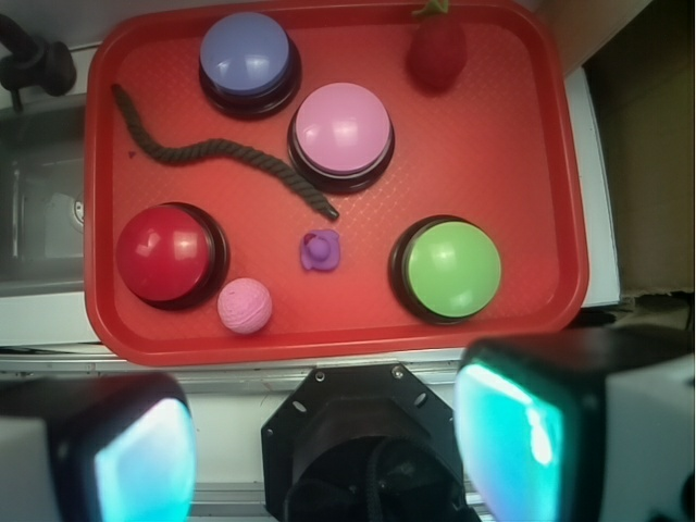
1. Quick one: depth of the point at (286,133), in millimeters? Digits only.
295
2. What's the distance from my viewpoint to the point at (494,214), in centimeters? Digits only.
29.6
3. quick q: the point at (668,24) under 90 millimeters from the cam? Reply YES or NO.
NO
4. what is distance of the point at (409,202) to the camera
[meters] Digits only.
0.294
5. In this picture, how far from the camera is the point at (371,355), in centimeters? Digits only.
27.8
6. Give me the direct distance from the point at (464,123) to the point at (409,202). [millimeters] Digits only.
86
